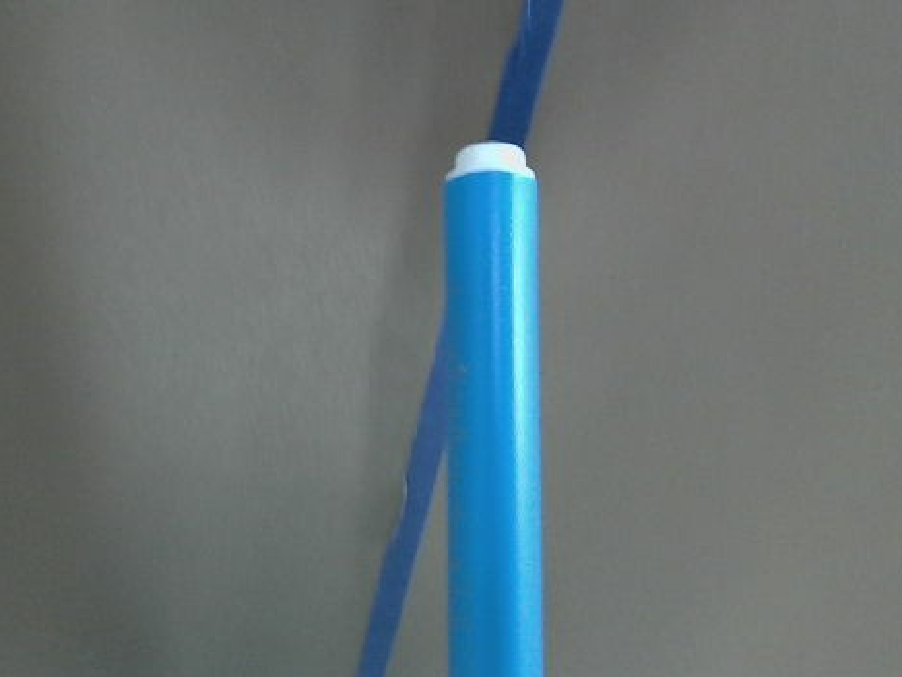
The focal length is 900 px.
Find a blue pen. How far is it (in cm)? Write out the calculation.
Pixel: (491, 187)
Edge pixels: (450, 482), (541, 481)
Size in the image = √((541 - 450)² + (482 - 481)²) = 91 px
True size ≈ 1.4 cm
Depth = focal length · true size / size in the image = 900 · 1.4 / 91 = 13.8 cm
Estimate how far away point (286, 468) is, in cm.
27.3
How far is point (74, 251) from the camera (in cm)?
23.3
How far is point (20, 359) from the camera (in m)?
0.247
